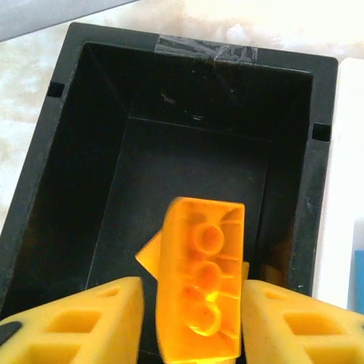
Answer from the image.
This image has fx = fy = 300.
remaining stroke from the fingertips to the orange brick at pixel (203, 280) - 0.9 inches.
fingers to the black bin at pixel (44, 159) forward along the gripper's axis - 1.8 inches.
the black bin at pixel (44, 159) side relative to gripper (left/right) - Left.
